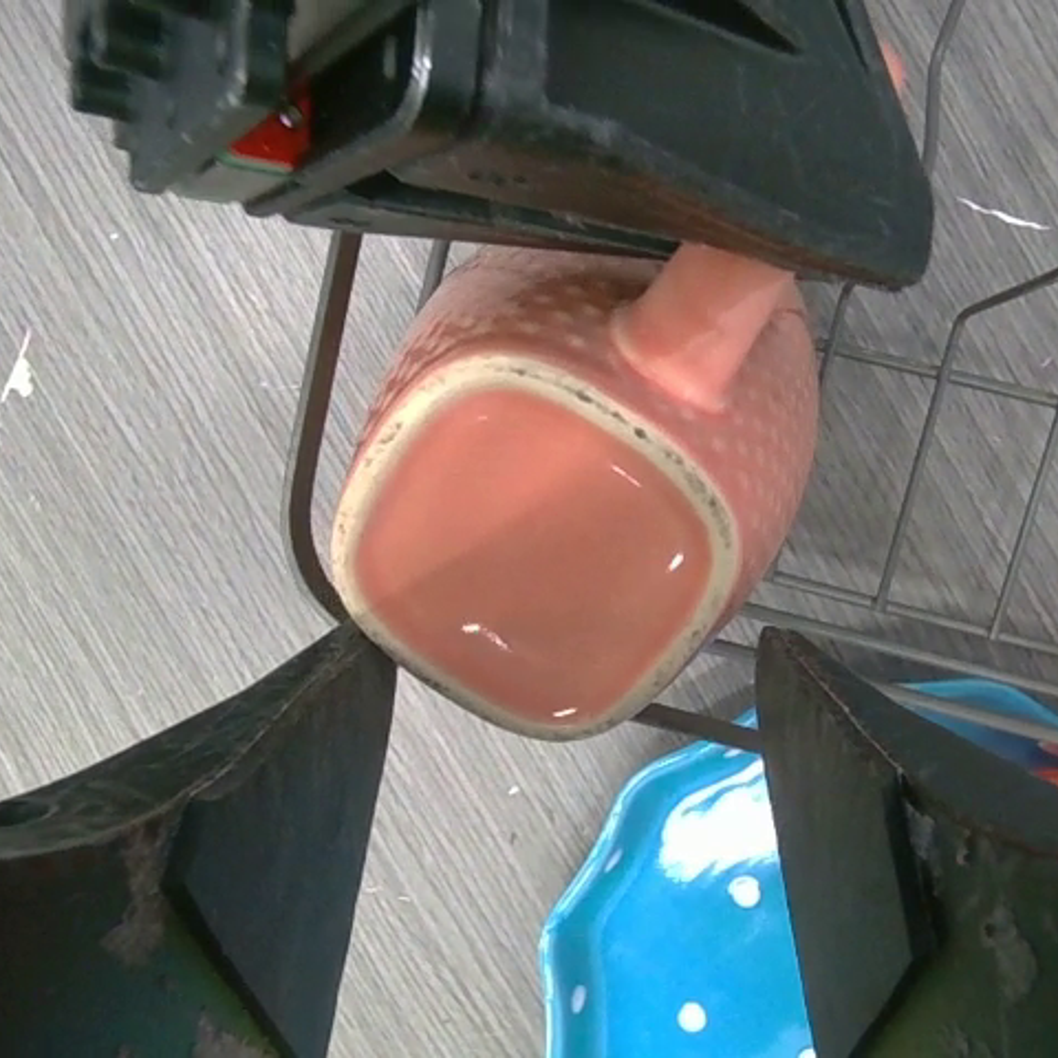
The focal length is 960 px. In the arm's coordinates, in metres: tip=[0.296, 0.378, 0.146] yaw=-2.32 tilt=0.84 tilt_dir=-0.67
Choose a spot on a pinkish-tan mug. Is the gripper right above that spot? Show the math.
Pinkish-tan mug: pixel (574, 486)
Where the gripper would land: (570, 639)
Gap right in the image ~ 0.004 m
Gap up in the image ~ 0.024 m
Image right, in the arm's axes = (cos(yaw), sin(yaw)) = (cos(-2.32), sin(-2.32)) = (-0.681, -0.732)
Image up, in the arm's axes = (-sin(yaw), cos(yaw)) = (0.732, -0.681)
Move = gap right * image right + gap up * image up = 0.004 * (-0.681, -0.732) + 0.024 * (0.732, -0.681) = (0.015, -0.019) m
Goal = tip + move = (0.296, 0.378) + (0.015, -0.019) = (0.311, 0.359) m
Length of the move = sqrt(0.015**2 + (-0.019)**2) = 0.024 m
Lined up (within 0.02 m)? 0.024 >= 0.02, so no
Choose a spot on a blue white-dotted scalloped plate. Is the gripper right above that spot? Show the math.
Blue white-dotted scalloped plate: pixel (664, 946)
Where the gripper would land: (570, 639)
Gap right in the image ~ 0.015 m
Gap up in the image ~ -0.109 m
Image right, in the arm's axes = (cos(yaw), sin(yaw)) = (cos(-2.32), sin(-2.32)) = (-0.681, -0.732)
Image up, in the arm's axes = (-sin(yaw), cos(yaw)) = (0.732, -0.681)
Move = gap right * image right + gap up * image up = 0.015 * (-0.681, -0.732) + (-0.109) * (0.732, -0.681) = (-0.090, 0.063) m
Goal = tip + move = (0.296, 0.378) + (-0.090, 0.063) = (0.206, 0.441) m
Length of the move = sqrt((-0.090)**2 + 0.063**2) = 0.110 m
Lined up (within 0.02 m)? 0.110 >= 0.02, so no
